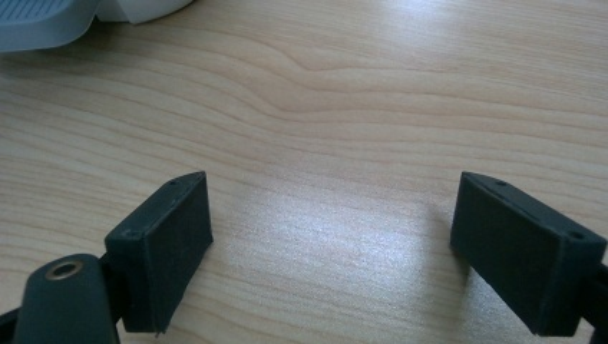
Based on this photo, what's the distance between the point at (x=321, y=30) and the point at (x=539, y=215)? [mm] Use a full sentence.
The Euclidean distance from the point at (x=321, y=30) to the point at (x=539, y=215) measures 123 mm.

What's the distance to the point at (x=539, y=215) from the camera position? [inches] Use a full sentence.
Relative to the camera, the point at (x=539, y=215) sits at a depth of 2.5 in.

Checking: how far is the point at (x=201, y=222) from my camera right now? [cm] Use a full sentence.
Measured from the camera, the point at (x=201, y=222) is 8.2 cm away.

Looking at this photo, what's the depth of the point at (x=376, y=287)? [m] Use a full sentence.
The point at (x=376, y=287) lies at roughly 0.095 m from the camera.

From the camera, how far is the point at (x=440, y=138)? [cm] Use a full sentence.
The camera sees the point at (x=440, y=138) at a depth of 12.1 cm.

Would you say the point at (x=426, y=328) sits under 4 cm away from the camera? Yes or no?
No

